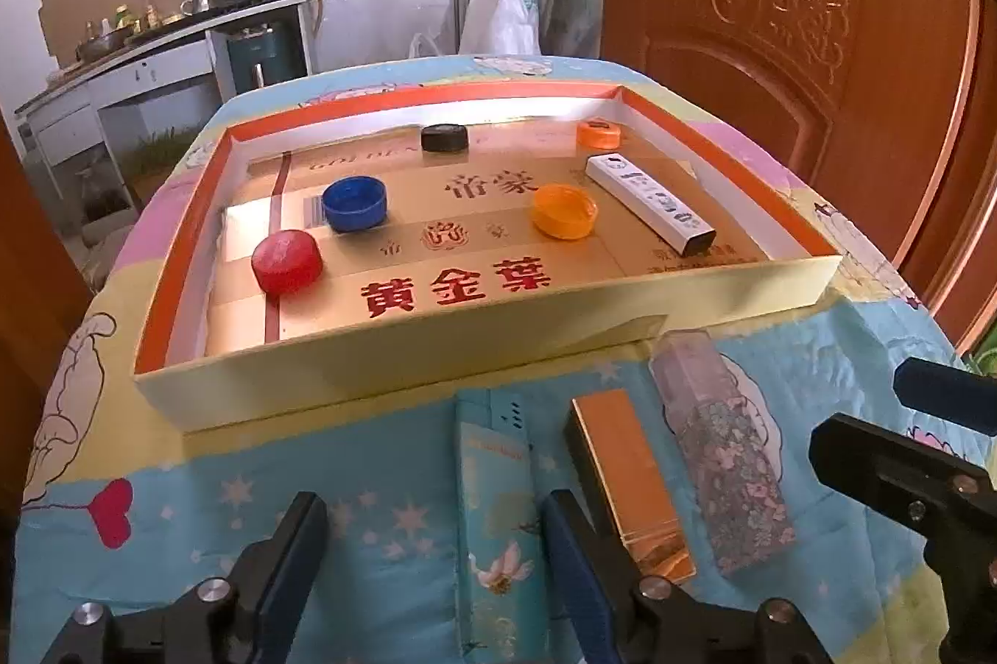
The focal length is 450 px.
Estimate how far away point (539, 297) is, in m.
0.129
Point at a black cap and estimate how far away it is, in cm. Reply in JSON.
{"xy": [444, 137], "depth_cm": 24.4}
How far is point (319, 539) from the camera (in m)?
0.111
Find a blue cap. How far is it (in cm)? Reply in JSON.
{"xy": [355, 203], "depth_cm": 19.5}
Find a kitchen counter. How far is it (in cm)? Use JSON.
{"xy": [160, 52], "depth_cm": 99.7}
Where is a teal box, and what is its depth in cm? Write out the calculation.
Pixel: (503, 545)
Edges: (459, 537), (540, 534)
Size in the image = sqrt((540 - 459)^2 + (537 - 534)^2) = 81 px
Real size: about 2.1 cm
Distance = focal length * real size / size in the image = 450 * 2.1 / 81 = 11.7 cm
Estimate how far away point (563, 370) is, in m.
0.151
